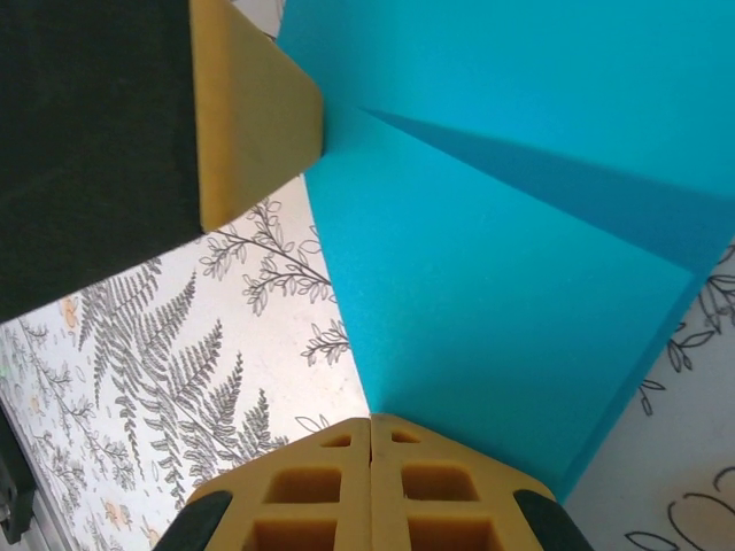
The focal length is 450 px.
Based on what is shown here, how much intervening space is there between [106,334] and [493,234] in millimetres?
175

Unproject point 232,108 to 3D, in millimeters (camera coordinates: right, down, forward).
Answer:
(-21, -26, 70)

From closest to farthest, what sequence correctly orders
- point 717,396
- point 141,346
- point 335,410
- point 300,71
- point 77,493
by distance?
point 717,396 → point 300,71 → point 335,410 → point 141,346 → point 77,493

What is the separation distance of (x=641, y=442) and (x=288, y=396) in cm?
8.3

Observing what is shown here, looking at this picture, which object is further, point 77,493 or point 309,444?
point 77,493

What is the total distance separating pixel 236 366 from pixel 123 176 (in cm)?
8.2

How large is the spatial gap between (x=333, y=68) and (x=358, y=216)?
3.2cm

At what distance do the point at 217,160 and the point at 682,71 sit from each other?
0.068 meters

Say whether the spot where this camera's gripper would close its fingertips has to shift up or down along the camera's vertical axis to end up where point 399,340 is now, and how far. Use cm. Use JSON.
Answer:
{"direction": "up", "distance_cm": 2.0}

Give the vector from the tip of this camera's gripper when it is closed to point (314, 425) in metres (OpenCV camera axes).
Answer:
(-0.015, 0.005, 0.024)

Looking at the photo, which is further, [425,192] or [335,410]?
[335,410]

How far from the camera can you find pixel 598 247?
7.0 centimetres

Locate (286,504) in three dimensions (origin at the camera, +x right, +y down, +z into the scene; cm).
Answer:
(-1.1, 3.1, 6.1)

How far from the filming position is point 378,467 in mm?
70

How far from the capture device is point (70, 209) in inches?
2.45

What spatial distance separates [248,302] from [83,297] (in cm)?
11.8

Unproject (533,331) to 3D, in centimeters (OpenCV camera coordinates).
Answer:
(2.8, 1.0, 7.7)

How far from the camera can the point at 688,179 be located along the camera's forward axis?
0.062 meters

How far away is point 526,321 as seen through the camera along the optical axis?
7.8 cm

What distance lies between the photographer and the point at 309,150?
95 millimetres

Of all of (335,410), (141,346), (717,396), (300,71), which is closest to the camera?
(717,396)

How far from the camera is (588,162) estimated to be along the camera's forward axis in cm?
7.0

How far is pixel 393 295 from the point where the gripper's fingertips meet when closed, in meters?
0.030

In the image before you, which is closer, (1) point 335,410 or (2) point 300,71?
(2) point 300,71

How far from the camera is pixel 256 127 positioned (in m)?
0.076

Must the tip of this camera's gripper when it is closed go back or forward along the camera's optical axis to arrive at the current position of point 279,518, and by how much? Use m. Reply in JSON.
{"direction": "back", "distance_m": 0.034}

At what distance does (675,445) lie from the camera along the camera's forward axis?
68 millimetres
